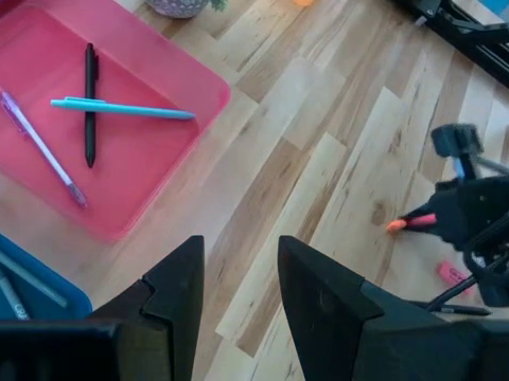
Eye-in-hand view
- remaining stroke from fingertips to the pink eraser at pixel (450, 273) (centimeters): 26
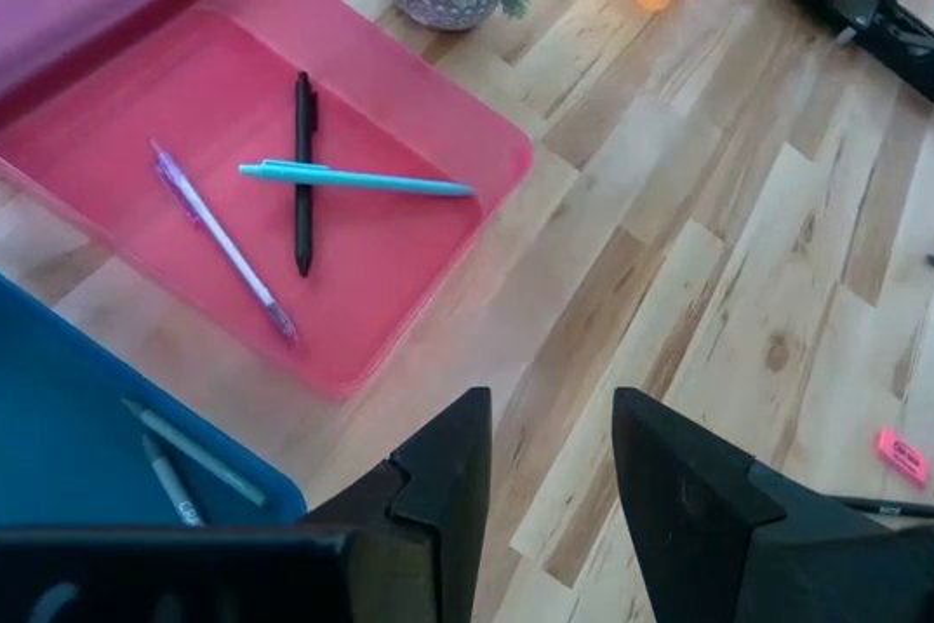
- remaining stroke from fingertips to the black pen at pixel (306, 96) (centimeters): 30
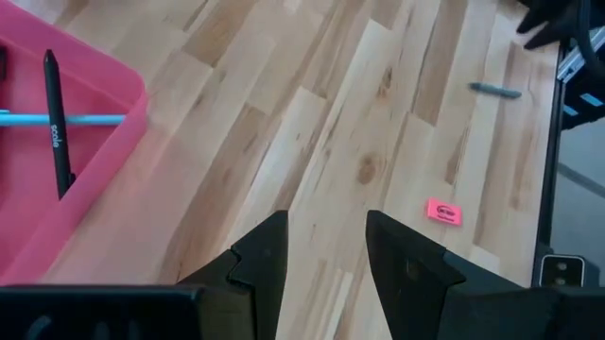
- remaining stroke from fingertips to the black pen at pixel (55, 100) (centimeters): 16
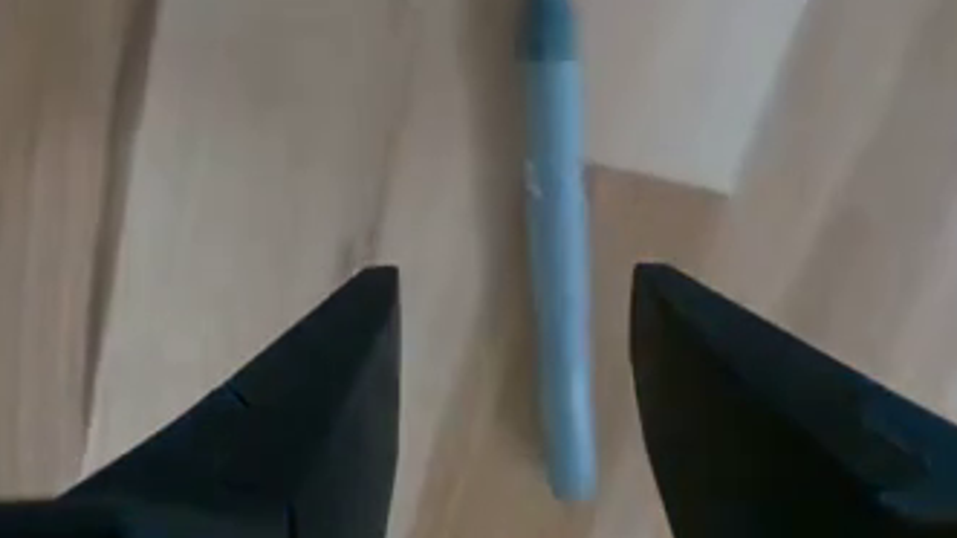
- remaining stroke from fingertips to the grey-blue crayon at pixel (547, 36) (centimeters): 3
